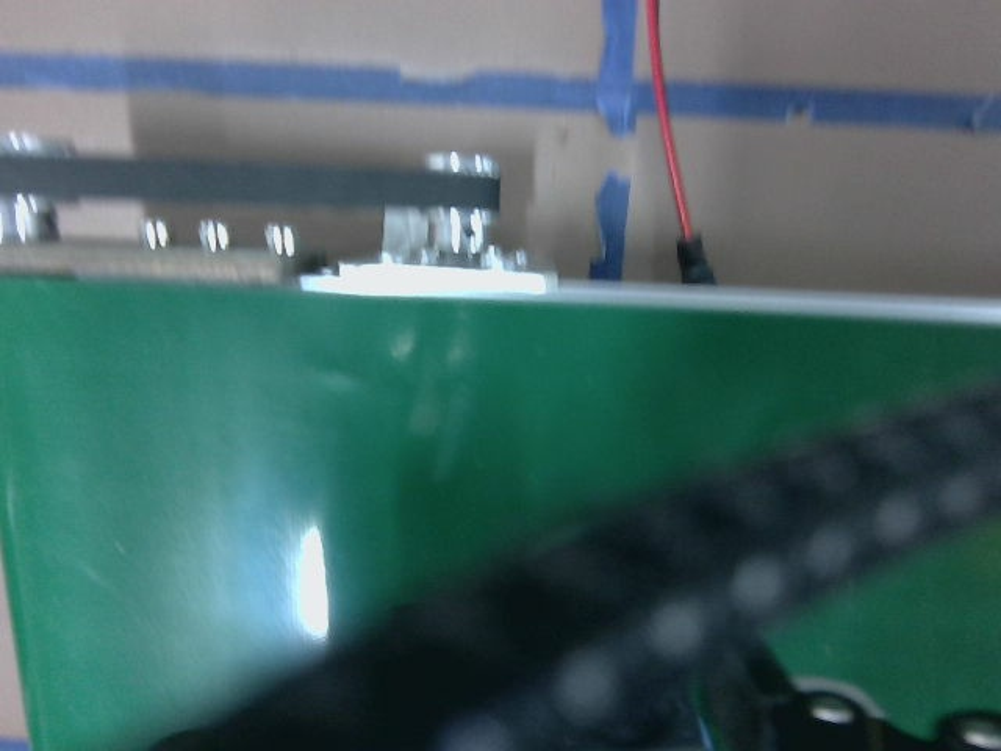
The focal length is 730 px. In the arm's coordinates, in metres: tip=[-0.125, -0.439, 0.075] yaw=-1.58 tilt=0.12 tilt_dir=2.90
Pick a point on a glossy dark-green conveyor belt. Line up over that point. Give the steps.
Glossy dark-green conveyor belt: pixel (241, 470)
Going straight down, the gripper lands at: (559, 613)
Error right in the image: about -0.071 m
Error up in the image: about 0.036 m
Image right, in the arm's axes = (cos(yaw), sin(yaw)) = (cos(-1.58), sin(-1.58)) = (-0.009, -1.000)
Image up, in the arm's axes = (-sin(yaw), cos(yaw)) = (1.000, -0.009)
Move = error right * image right + error up * image up = -0.071 * (-0.009, -1.000) + 0.036 * (1.000, -0.009) = (0.037, 0.071) m
Target = tip + move = (-0.125, -0.439) + (0.037, 0.071) = (-0.088, -0.368) m
Distance to move = sqrt(0.037^2 + 0.071^2) = 0.080 m
Already lined up (within 0.02 m)? 0.080 >= 0.02, so no
